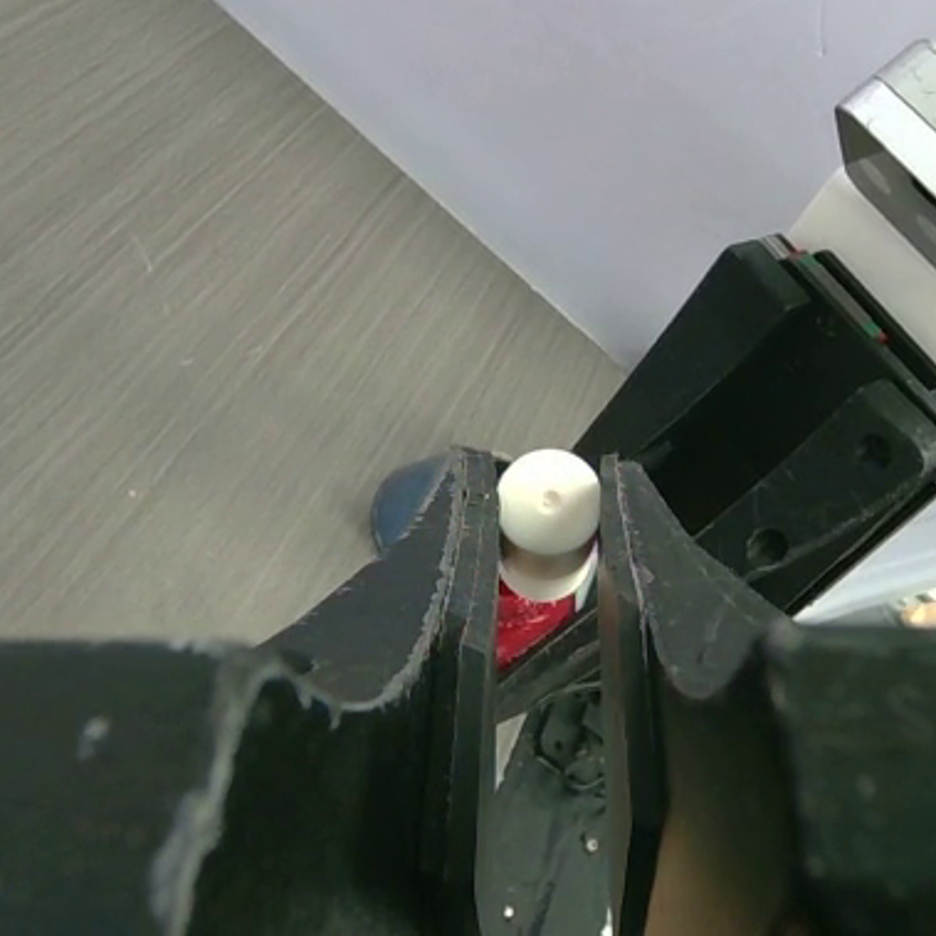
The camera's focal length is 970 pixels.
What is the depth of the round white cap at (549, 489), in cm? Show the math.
True size ≈ 1.4 cm
Edge pixels: (549, 450), (549, 554)
Apparent size = 554 − 450 = 104 px
Distance = focal length × true size / apparent size = 970 × 1.4 / 104 = 13.1 cm
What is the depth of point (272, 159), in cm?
74.0
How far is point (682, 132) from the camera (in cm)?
77.6
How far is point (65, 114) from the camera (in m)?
0.64
